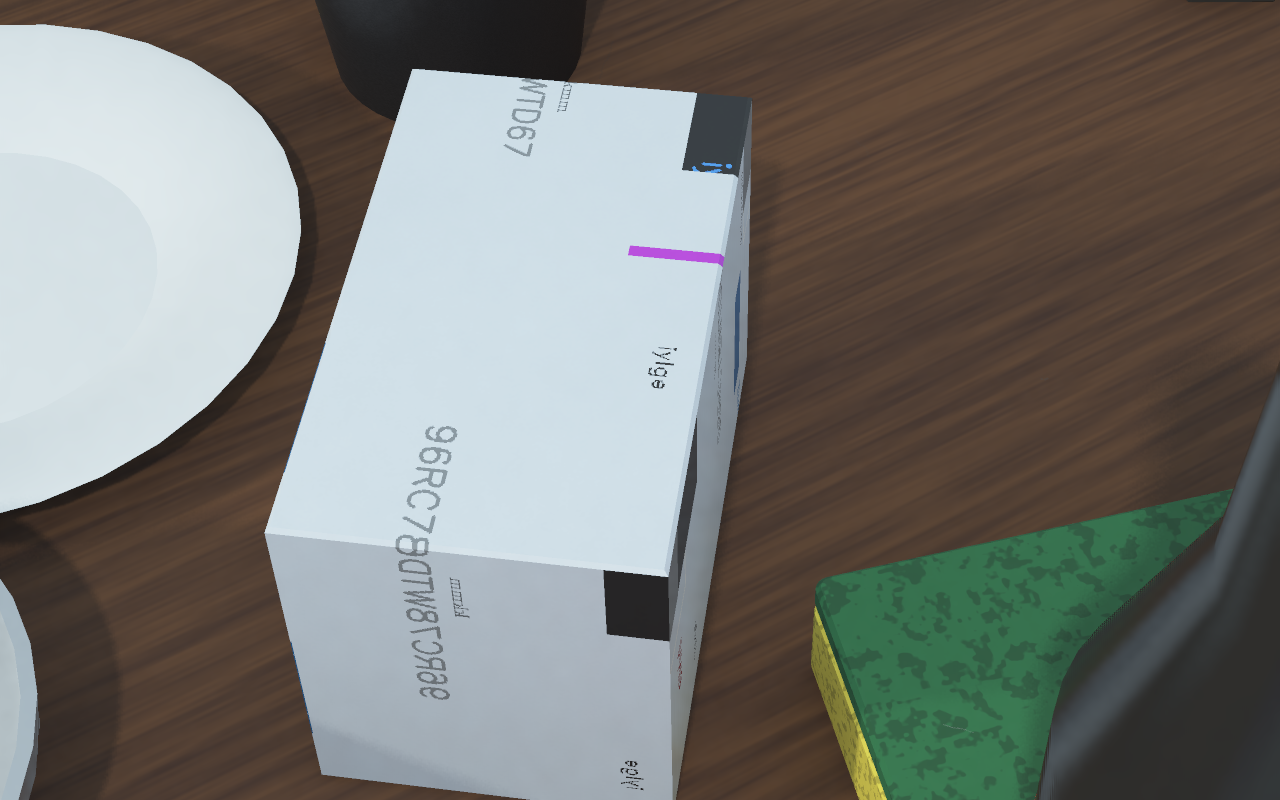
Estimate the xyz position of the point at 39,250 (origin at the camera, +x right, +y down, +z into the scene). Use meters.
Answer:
(-0.142, -0.035, 0.548)

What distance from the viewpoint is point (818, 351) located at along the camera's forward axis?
0.528 meters

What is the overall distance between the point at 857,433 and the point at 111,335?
0.561ft

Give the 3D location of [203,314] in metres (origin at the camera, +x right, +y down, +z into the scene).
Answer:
(-0.098, -0.019, 0.524)

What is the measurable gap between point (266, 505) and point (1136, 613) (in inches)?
10.16

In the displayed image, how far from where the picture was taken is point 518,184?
451 mm

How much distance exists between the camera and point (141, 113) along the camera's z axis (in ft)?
1.863

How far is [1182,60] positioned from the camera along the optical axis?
1.934 feet

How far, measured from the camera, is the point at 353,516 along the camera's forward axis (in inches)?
15.69

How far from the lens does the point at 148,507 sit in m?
0.503

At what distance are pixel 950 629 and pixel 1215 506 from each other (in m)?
0.062

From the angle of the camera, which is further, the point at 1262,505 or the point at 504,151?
the point at 504,151

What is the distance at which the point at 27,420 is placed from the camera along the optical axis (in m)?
0.512

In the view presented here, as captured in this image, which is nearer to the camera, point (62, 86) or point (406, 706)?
point (406, 706)

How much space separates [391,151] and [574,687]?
114 mm

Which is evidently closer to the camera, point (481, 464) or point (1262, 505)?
point (1262, 505)

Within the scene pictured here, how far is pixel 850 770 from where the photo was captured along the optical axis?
1.483 ft
